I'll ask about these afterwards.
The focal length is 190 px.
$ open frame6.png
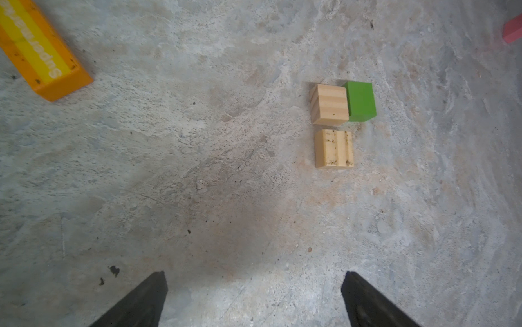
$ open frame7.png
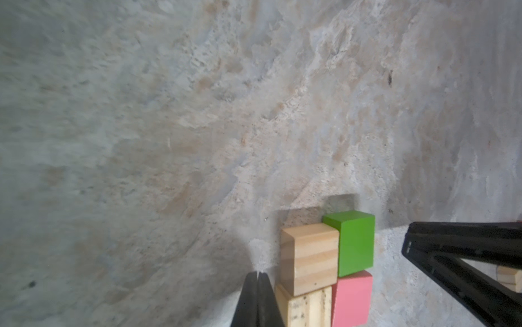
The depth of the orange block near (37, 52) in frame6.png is 11.3cm.
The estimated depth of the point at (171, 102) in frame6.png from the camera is 14.6cm.
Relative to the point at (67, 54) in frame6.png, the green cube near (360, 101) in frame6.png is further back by 6.4cm.
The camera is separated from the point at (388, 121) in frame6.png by 21.0cm.
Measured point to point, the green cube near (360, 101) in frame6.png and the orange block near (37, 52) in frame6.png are 23.8cm apart.
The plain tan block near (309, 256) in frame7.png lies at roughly 9.9cm from the camera.
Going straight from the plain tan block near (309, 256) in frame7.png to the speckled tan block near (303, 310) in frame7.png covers 2.7cm.
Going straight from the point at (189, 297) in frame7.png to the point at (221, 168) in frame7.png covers 6.0cm.
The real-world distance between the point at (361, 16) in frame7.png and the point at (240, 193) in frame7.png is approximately 13.4cm.
